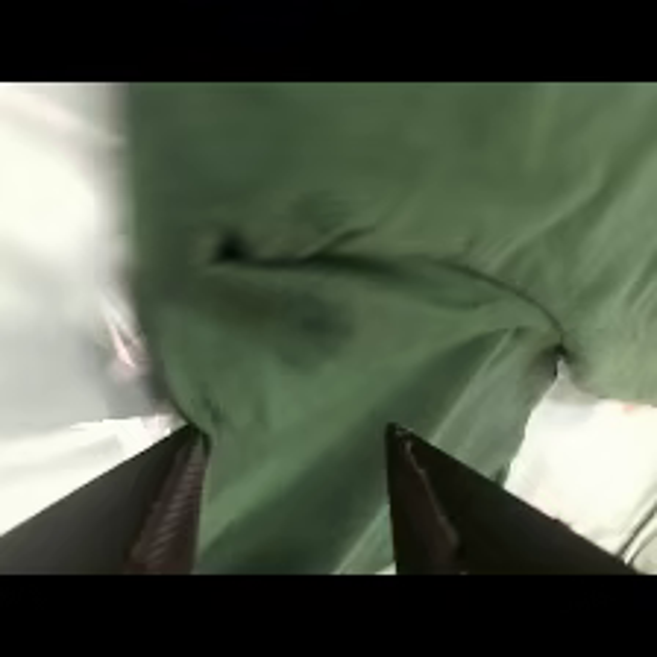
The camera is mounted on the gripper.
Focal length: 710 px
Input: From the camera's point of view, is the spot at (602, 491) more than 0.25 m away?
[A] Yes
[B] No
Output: A
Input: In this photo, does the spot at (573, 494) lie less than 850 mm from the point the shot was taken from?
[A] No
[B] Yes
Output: B
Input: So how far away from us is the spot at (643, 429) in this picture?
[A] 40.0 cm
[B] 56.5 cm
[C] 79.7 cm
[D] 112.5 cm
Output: A
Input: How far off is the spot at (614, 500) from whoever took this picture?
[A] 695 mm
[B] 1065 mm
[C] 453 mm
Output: C
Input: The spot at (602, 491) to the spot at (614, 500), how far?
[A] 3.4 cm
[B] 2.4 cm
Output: A
